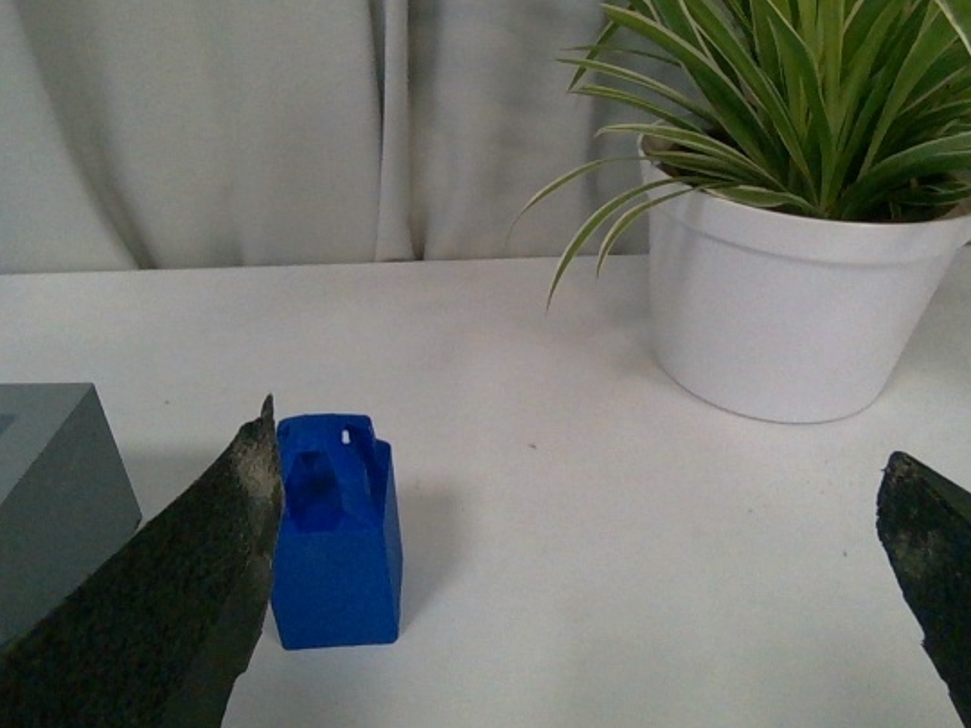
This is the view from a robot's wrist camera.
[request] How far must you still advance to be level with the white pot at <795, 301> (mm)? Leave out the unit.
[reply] 233
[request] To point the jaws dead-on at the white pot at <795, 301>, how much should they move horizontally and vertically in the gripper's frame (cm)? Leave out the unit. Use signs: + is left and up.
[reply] [-13.4, -10.5]
